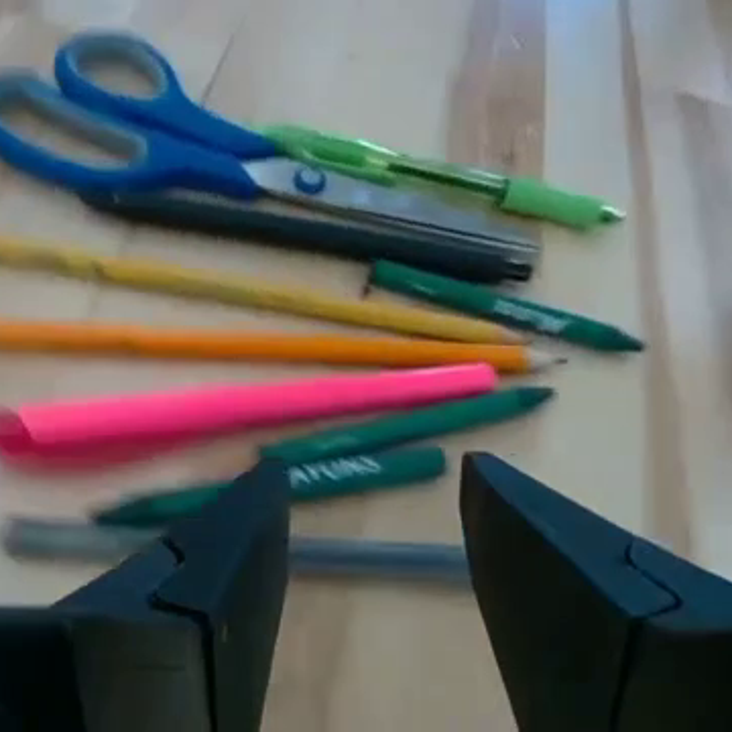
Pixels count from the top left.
1. Moving left or right — which one takes the gripper away from the grey pen @ x=72, y=539?
Right.
2. If the gripper moves to the left, does it get farther from the pink highlighter @ x=234, y=407? Write 1 for yes and 0 for no.
0
3. To be placed on the pink highlighter @ x=234, y=407, does the grey pen @ x=72, y=539 have to go down or up in the frame?
Up.
